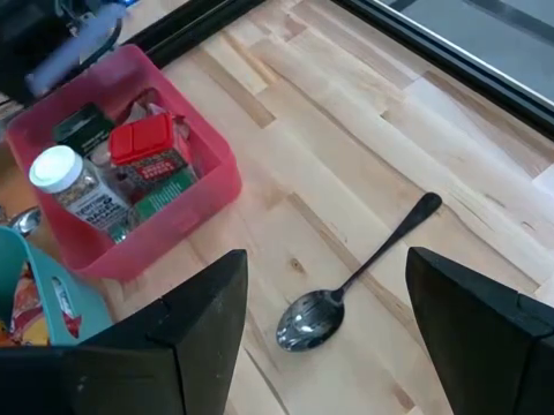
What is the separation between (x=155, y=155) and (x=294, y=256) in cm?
17.0

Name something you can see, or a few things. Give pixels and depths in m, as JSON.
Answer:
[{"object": "metal spoon", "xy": [313, 319], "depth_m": 0.325}]

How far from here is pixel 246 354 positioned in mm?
343

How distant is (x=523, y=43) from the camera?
1501 mm

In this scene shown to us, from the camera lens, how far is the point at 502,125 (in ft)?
1.254

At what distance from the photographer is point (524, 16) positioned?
1.563m

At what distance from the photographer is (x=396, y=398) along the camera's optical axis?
29.7cm

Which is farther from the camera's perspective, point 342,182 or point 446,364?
point 342,182

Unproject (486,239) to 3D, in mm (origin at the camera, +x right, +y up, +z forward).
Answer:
(193, -29, 335)

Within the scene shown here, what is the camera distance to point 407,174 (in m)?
0.384

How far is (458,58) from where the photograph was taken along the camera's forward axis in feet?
1.389

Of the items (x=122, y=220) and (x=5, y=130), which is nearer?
(x=122, y=220)

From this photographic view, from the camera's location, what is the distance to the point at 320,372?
0.320m

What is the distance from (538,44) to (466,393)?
1.888 meters

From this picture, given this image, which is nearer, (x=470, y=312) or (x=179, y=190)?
(x=470, y=312)

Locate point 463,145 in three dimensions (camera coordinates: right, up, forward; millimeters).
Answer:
(196, 65, 383)

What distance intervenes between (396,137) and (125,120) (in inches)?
13.94

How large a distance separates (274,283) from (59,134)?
11.11 inches
